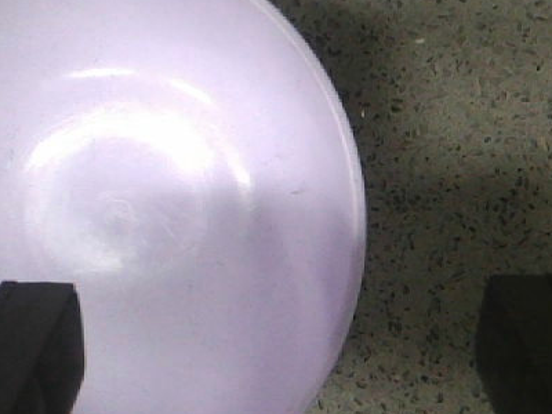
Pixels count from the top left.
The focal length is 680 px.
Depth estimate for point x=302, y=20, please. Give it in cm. 21.0 cm.
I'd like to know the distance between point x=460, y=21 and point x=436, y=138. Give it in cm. 3.8 cm.
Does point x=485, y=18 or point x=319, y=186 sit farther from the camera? Point x=485, y=18.
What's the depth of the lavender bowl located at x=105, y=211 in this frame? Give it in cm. 19.8 cm.
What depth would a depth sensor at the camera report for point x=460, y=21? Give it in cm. 20.9 cm.
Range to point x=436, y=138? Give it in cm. 20.9 cm.
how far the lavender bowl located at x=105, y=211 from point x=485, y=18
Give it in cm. 13.0 cm.
